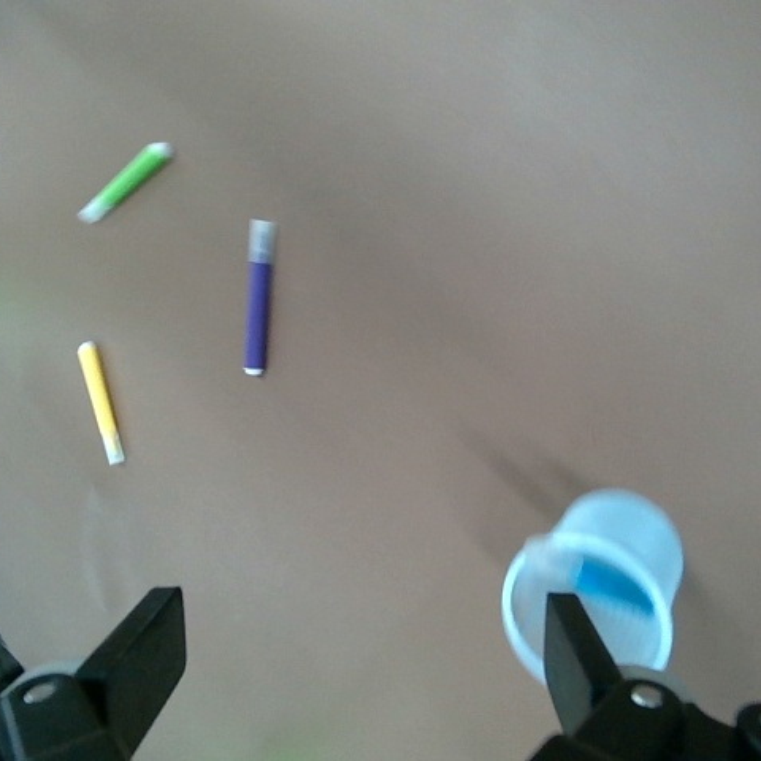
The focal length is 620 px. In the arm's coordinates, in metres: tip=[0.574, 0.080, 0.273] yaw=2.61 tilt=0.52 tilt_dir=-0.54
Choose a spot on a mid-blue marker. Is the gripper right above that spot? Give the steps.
Mid-blue marker: at (259, 309)
Spot straight below the gripper: (598, 431)
Offset right in the picture ≈ -0.283 m
Offset up in the picture ≈ 0.082 m
Picture right, in the arm's axes = (cos(yaw), sin(yaw)) = (cos(2.61), sin(2.61)) = (-0.862, 0.507)
Picture up, in the arm's axes = (-sin(yaw), cos(yaw)) = (-0.507, -0.862)
Move = offset right · picture right + offset up · picture up = -0.283 · (-0.862, 0.507) + 0.082 · (-0.507, -0.862) = (0.202, -0.214) m
Target = tip + move = (0.574, 0.080) + (0.202, -0.214) = (0.776, -0.134) m
Distance to move = √(0.202² + (-0.214)²) = 0.294 m
Lined up (within 0.02 m)? 0.294 ≥ 0.02, so no
